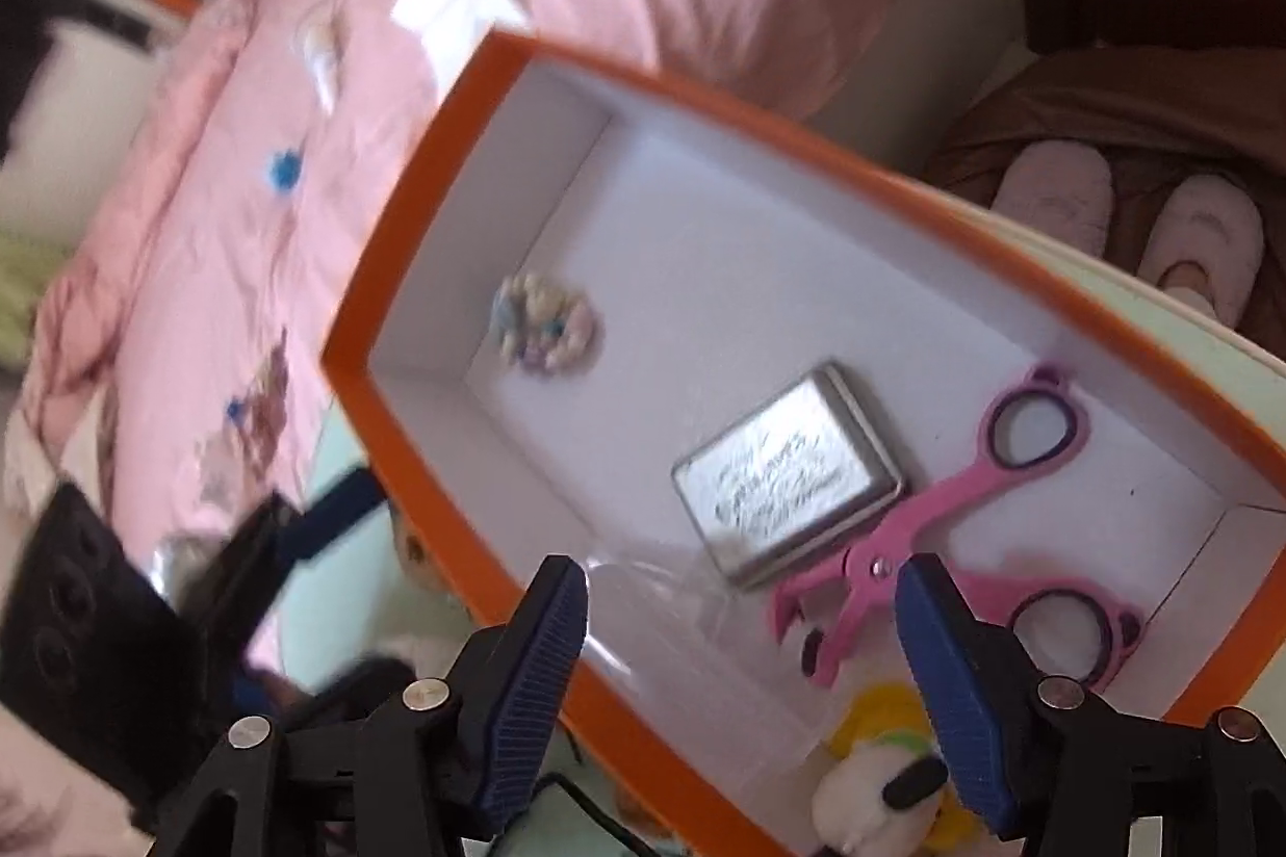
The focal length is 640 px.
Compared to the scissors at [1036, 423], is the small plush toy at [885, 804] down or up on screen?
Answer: down
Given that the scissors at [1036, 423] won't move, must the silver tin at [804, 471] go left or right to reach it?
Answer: right
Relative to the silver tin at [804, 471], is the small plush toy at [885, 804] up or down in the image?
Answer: down
